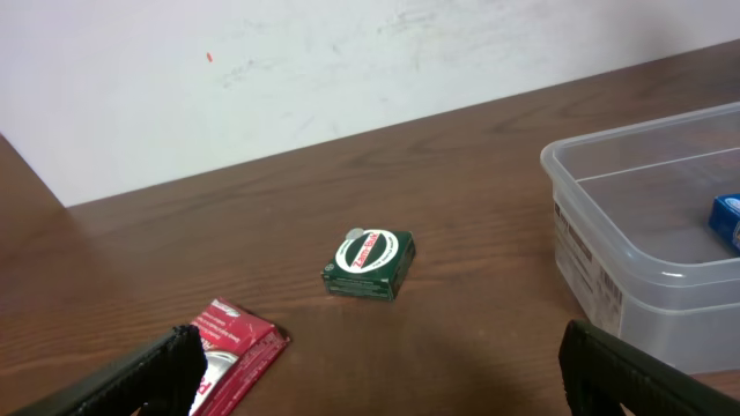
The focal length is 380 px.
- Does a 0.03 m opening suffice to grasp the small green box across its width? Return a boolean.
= false
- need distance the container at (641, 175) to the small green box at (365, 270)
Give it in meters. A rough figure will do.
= 0.22
